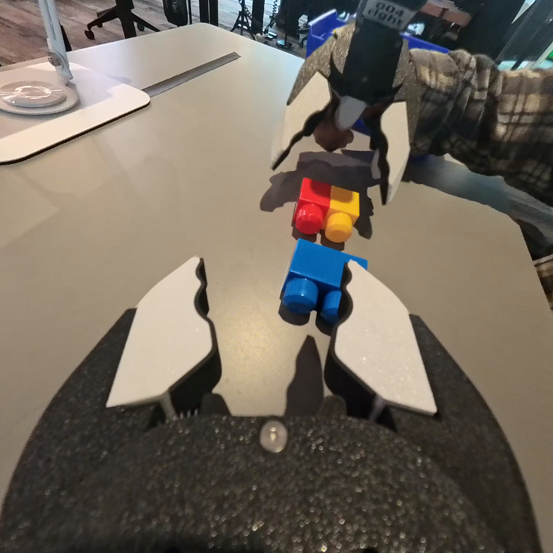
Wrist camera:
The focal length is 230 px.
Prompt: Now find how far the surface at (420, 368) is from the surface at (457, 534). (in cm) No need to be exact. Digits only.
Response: 4

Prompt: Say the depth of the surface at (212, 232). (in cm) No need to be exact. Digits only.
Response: 23

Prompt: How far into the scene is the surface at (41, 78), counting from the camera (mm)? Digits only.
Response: 311

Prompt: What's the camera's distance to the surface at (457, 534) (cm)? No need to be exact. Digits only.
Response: 4

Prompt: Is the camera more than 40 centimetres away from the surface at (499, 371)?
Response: No

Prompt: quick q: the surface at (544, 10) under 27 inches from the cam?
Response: No

